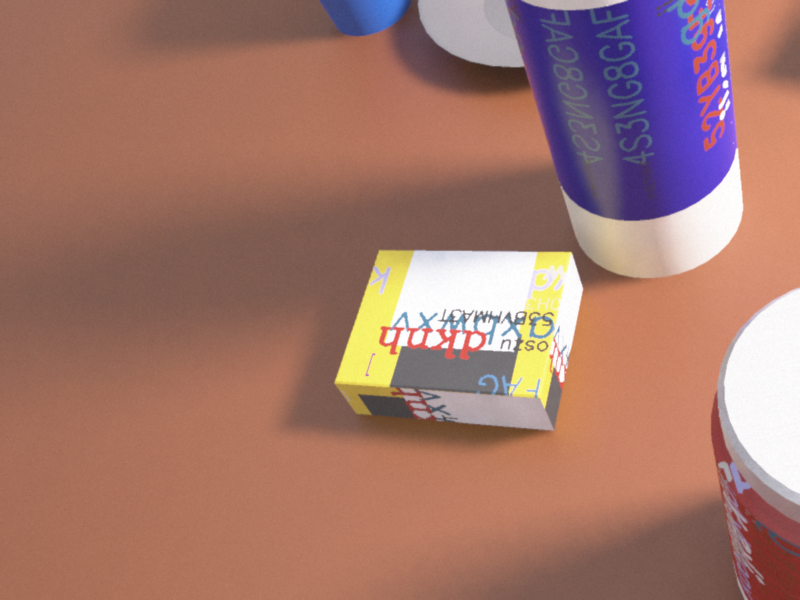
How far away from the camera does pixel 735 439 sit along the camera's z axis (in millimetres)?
256

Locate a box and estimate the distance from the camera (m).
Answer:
(463, 337), 0.419 m

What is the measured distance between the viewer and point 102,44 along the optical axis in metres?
0.706

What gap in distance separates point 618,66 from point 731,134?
0.081m

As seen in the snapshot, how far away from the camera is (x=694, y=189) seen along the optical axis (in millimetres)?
399

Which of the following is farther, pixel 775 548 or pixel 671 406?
pixel 671 406

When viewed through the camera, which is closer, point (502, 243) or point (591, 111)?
point (591, 111)

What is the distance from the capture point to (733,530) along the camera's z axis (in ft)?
0.976

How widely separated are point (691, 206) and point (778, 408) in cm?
16.5

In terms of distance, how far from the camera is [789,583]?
280 millimetres

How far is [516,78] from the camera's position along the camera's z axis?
1.787 feet

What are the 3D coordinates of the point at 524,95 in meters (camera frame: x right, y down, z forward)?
(0.067, -0.110, 0.535)

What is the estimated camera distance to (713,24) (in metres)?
0.351

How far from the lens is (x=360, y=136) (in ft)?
1.833

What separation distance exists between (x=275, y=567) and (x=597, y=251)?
19.5 cm

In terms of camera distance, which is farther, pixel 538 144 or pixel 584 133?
pixel 538 144

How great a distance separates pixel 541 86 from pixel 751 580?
0.617 feet

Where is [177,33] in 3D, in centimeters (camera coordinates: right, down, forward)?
(-15.2, -18.2, 68.3)
